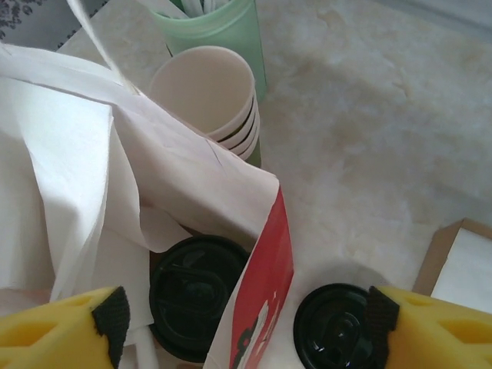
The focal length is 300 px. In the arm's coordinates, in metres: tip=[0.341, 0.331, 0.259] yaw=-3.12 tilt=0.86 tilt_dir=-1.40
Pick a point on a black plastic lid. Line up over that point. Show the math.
Black plastic lid: pixel (194, 280)
Going straight down, the gripper lands at: (286, 309)
Error right in the image ≈ -0.062 m
Error up in the image ≈ 0.020 m
Image right, in the arm's axes = (cos(yaw), sin(yaw)) = (cos(-3.12), sin(-3.12)) = (-1.000, -0.022)
Image up, in the arm's axes = (-sin(yaw), cos(yaw)) = (0.022, -1.000)
Move = error right × image right + error up × image up = -0.062 × (-1.000, -0.022) + 0.020 × (0.022, -1.000) = (0.062, -0.019) m
Target = tip + move = (0.341, 0.331) + (0.062, -0.019) = (0.403, 0.312) m
Length of the move = √(0.062² + (-0.019)²) = 0.065 m
Lined up before moving (within 0.02 m)? 0.065 ≥ 0.02, so no
